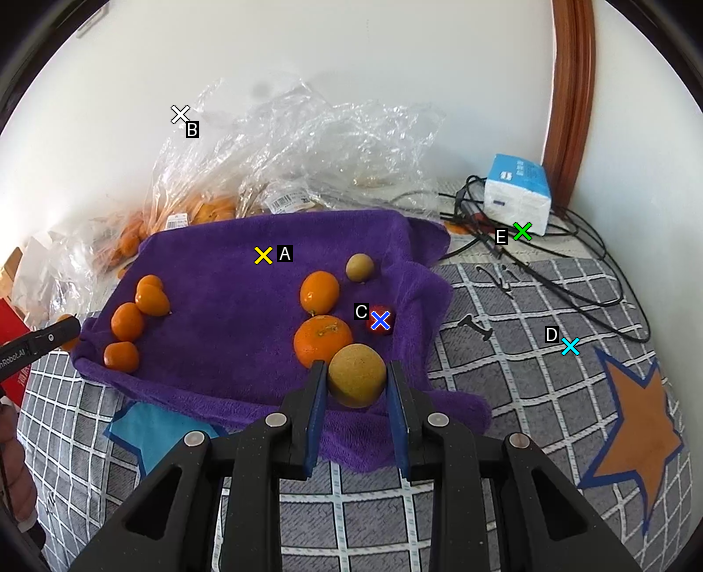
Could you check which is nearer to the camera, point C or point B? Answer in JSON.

{"value": "point C"}

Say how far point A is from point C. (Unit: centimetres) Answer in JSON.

{"value_cm": 16.1}

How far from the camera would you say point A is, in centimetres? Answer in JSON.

{"value_cm": 28.4}

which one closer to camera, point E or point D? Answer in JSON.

{"value": "point D"}

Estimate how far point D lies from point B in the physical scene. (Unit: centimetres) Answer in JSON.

{"value_cm": 58.1}

